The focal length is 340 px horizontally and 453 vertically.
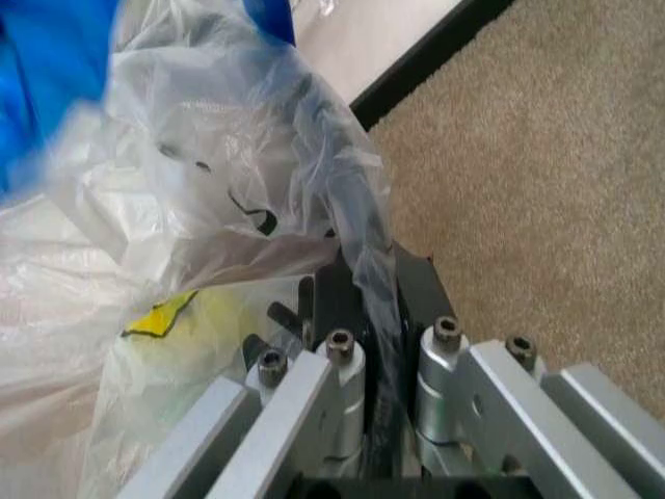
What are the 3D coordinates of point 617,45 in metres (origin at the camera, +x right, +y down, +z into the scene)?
(0.316, -0.171, 0.365)

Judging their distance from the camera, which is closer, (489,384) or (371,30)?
(489,384)

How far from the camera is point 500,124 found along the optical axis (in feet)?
1.384

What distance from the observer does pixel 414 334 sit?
9.0cm

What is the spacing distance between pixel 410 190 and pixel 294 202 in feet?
1.194

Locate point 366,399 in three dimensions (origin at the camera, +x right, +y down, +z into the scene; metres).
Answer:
(0.011, 0.031, 0.096)

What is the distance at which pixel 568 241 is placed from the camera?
0.348m

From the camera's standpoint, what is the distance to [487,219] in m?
0.402

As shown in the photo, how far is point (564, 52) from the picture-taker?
39.7 cm

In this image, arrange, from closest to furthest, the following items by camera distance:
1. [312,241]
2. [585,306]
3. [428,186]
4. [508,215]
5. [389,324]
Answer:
[389,324]
[312,241]
[585,306]
[508,215]
[428,186]

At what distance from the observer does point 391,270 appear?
10.3 cm

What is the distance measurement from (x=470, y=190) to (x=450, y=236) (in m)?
0.050

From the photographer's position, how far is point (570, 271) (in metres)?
0.341

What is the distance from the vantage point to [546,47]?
0.411 meters

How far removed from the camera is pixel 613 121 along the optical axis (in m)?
0.351

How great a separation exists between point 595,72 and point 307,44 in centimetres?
32.5

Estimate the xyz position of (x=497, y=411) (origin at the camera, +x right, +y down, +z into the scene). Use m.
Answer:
(0.034, 0.024, 0.069)

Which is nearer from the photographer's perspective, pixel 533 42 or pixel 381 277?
pixel 381 277

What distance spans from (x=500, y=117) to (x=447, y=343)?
1.358 feet

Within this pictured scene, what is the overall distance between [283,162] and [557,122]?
0.383 m

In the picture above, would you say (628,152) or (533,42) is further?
(533,42)

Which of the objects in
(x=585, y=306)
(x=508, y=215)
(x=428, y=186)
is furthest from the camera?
(x=428, y=186)

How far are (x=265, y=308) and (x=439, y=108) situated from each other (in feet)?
1.379
